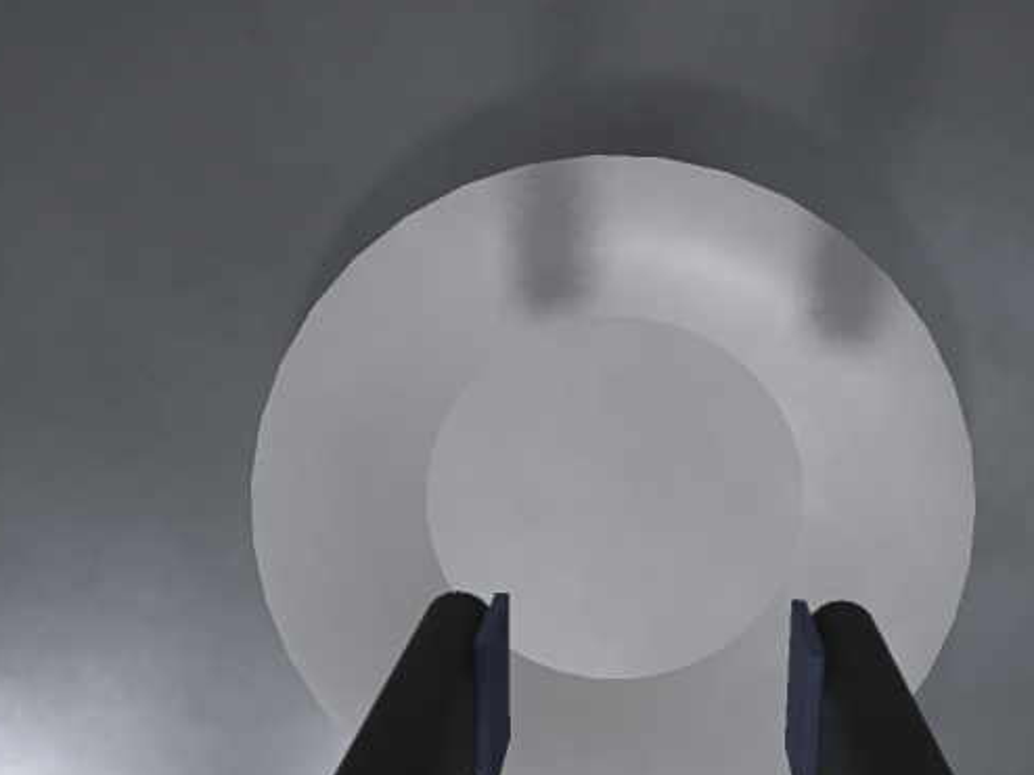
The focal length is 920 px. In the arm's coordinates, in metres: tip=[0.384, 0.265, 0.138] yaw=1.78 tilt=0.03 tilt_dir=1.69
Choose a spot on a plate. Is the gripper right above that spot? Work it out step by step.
Plate: at (614, 478)
Where the gripper would land: (642, 526)
Error right in the image ~ -0.007 m
Error up in the image ~ 0.011 m
Image right, in the arm's axes = (cos(yaw), sin(yaw)) = (cos(1.78), sin(1.78)) = (-0.208, 0.978)
Image up, in the arm's axes = (-sin(yaw), cos(yaw)) = (-0.978, -0.208)
Move = error right * image right + error up * image up = -0.007 * (-0.208, 0.978) + 0.011 * (-0.978, -0.208) = (-0.009, -0.009) m
New position = tip + move = (0.384, 0.265) + (-0.009, -0.009) = (0.375, 0.256) m
Length of the move = sqrt((-0.009)**2 + (-0.009)**2) = 0.013 m
Lined up (within 0.02 m)? 0.013 < 0.02, so yes
